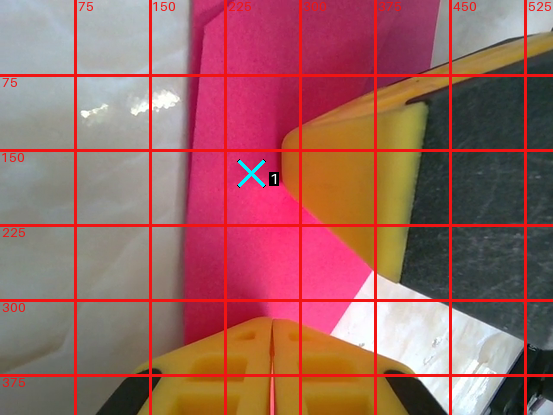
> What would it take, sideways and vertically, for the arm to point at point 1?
left 0.2 in; up 1.7 in
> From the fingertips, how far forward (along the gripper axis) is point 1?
0.4 in
